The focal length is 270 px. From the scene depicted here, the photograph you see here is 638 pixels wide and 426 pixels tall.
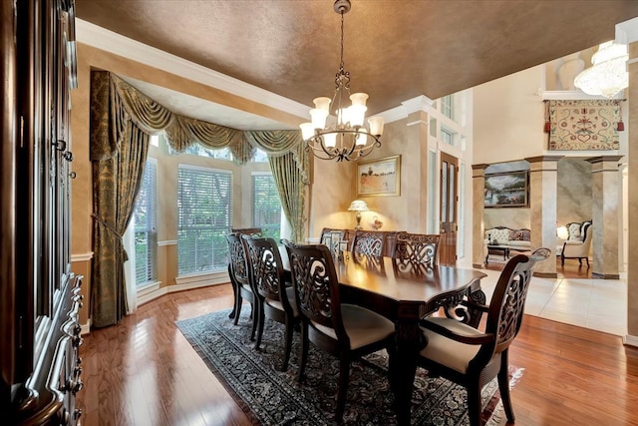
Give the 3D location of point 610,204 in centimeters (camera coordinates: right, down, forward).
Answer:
(589, -18, 548)

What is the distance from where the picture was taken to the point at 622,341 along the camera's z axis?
8.28ft

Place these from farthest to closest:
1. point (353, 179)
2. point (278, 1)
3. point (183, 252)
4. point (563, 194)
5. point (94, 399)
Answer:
point (563, 194)
point (353, 179)
point (183, 252)
point (278, 1)
point (94, 399)

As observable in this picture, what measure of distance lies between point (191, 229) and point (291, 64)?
9.03ft

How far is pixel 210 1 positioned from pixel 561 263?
8.57 m

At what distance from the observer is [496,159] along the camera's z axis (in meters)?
6.18

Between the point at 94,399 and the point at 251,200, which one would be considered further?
the point at 251,200

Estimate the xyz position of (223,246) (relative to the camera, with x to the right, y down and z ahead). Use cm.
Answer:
(-159, 56, 452)

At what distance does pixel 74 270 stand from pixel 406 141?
4424 millimetres

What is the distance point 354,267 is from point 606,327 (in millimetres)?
2907

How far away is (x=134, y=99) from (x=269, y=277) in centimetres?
248

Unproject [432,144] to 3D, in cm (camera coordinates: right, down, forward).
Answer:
(184, -112, 441)

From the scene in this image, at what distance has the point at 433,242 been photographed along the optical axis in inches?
99.1

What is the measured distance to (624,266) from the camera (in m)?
6.01

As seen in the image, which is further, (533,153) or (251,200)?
(533,153)

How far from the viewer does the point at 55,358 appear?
576 mm

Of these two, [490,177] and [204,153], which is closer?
[204,153]

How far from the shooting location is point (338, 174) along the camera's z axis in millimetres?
4957

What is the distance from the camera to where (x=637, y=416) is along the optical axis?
5.22ft

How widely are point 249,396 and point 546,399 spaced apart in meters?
1.90

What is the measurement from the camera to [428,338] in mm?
1566

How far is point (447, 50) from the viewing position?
116 inches

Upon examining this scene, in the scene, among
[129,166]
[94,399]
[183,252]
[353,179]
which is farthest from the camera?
[353,179]
